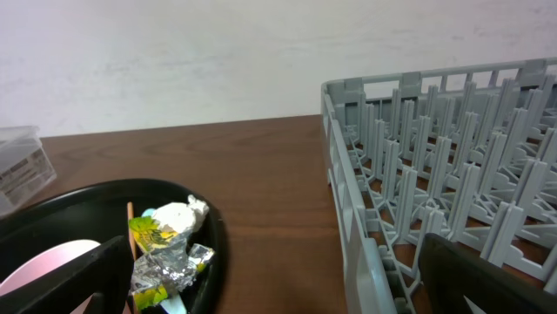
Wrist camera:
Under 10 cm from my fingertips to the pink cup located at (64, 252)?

No

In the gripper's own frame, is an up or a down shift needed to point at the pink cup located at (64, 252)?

Down

